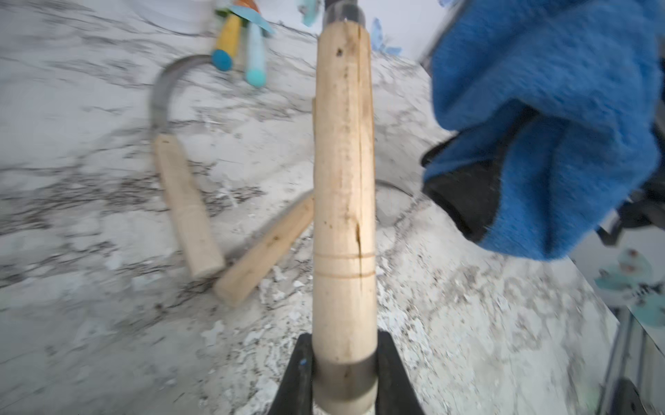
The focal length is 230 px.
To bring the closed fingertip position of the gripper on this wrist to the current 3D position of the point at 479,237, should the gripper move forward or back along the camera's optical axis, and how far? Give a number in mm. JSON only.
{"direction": "forward", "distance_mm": 74}

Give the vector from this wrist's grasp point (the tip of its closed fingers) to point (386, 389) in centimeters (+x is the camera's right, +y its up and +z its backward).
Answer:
(1.3, 0.7, 3.5)

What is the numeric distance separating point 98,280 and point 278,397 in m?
0.176

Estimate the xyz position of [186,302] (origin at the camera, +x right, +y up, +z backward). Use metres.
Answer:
(-0.110, -0.063, -0.171)

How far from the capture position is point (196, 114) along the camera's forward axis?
25.4 cm

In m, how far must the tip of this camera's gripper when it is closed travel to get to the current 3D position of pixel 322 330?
0.032

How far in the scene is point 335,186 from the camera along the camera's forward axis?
0.074 metres

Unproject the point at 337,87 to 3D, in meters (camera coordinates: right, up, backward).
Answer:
(0.001, 0.039, -0.078)

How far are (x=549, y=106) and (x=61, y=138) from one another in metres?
0.337

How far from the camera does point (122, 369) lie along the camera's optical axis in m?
0.142

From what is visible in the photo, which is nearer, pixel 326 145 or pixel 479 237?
pixel 326 145

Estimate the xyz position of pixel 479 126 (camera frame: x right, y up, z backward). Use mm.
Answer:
(98, 54, -159)

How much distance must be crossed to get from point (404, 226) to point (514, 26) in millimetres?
212

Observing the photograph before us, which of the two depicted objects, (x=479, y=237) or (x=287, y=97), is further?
(x=287, y=97)

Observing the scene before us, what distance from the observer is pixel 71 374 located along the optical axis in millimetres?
133

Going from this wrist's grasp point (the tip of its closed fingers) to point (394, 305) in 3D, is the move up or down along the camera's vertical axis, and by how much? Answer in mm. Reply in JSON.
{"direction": "down", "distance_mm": 41}

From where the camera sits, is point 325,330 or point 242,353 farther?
point 242,353

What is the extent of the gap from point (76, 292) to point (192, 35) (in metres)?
0.314

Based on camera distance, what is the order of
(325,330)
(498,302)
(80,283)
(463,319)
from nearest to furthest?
1. (325,330)
2. (80,283)
3. (463,319)
4. (498,302)

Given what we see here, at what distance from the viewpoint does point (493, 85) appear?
133 mm

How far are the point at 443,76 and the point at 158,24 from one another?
0.342m

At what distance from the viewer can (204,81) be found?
0.282 meters

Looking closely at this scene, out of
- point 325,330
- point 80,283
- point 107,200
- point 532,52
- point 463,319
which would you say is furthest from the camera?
point 463,319

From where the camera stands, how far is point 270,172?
0.258 m

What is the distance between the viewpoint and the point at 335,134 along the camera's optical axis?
77mm

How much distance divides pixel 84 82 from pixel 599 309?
0.780 meters

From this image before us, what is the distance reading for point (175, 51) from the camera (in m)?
0.285
